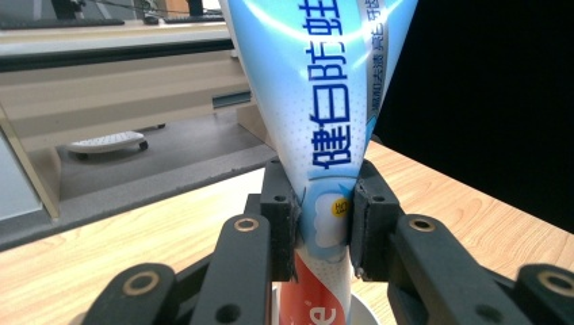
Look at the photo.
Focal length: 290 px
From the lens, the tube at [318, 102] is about 0.080 meters away.
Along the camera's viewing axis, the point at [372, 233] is 0.079 meters out.
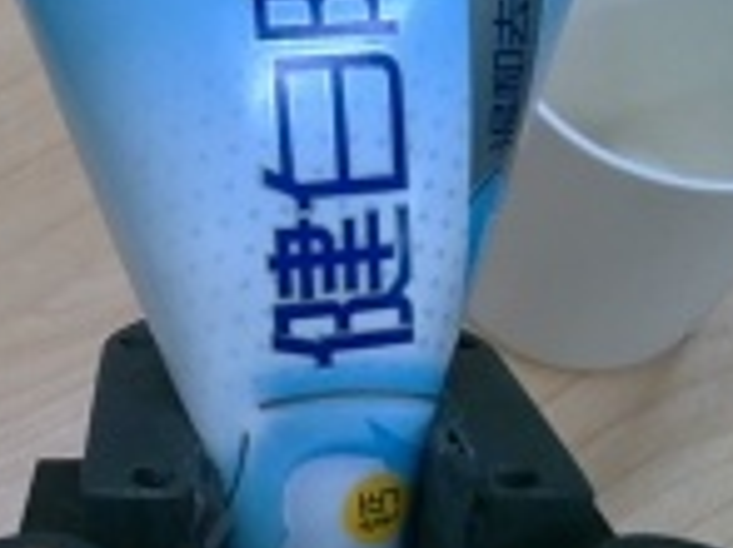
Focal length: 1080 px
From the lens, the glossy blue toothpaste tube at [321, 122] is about 0.081 meters away.
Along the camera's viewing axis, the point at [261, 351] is 0.084 meters out.
